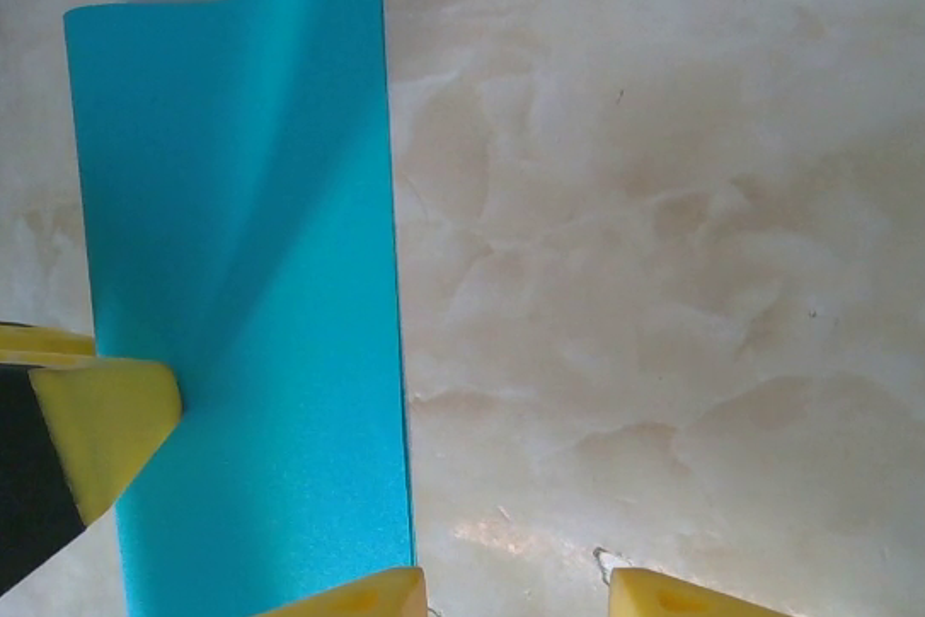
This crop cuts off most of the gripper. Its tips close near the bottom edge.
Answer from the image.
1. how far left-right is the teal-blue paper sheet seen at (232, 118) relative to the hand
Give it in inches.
It comes to 2.7 in left.
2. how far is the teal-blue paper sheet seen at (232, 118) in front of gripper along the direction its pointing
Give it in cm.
10.1 cm in the pointing direction.
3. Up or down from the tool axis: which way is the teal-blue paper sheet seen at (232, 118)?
Move up.
